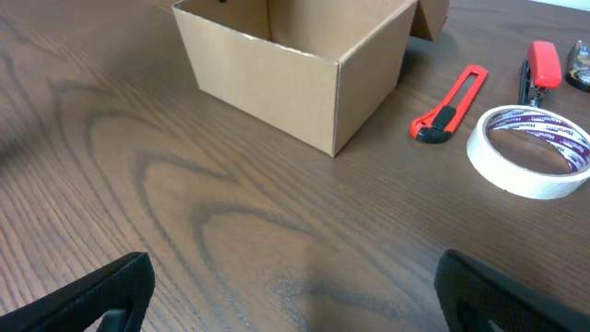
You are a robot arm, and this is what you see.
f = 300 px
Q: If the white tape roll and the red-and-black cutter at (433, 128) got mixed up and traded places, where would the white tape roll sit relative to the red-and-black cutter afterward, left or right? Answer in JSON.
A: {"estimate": "left"}
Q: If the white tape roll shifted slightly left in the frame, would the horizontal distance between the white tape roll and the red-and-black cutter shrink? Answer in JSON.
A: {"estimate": "yes"}
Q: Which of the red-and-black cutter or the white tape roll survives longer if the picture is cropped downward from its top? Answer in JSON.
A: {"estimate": "the white tape roll"}
